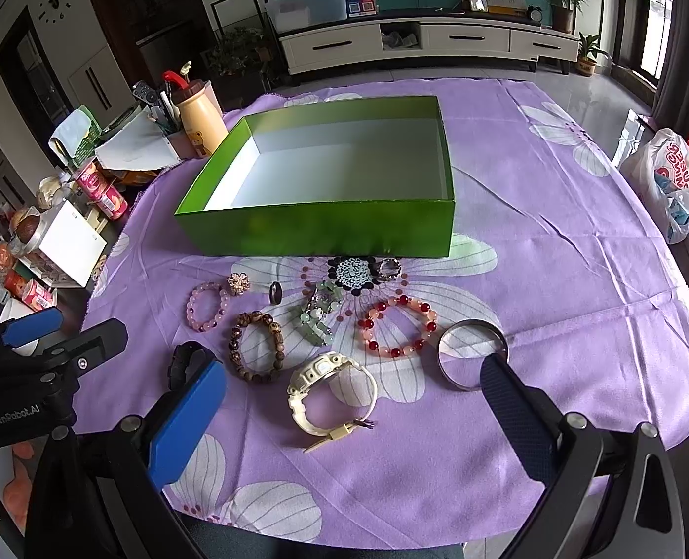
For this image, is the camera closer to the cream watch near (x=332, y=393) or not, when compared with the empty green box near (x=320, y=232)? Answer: Yep
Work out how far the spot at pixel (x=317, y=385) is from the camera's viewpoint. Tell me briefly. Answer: About 23.5 cm from the camera.
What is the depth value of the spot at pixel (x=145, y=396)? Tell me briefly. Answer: It's about 25.3 cm away.
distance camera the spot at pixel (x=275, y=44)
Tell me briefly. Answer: The spot at pixel (x=275, y=44) sits about 146.4 cm away.
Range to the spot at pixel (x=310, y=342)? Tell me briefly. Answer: That's 25.9 cm.
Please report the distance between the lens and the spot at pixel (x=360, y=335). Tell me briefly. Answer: Depth: 25.3 cm.
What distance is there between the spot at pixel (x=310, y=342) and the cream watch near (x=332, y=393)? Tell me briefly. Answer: I get 5.0 cm.
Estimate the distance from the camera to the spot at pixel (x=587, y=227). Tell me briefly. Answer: I'd say 26.0 cm.
